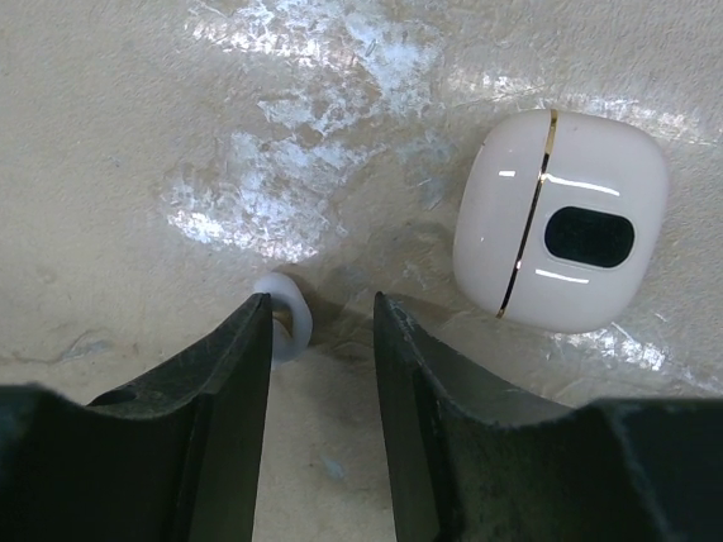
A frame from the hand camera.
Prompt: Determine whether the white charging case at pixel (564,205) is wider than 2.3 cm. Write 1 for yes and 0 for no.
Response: 1

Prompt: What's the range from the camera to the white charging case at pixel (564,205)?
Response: 11.2 cm

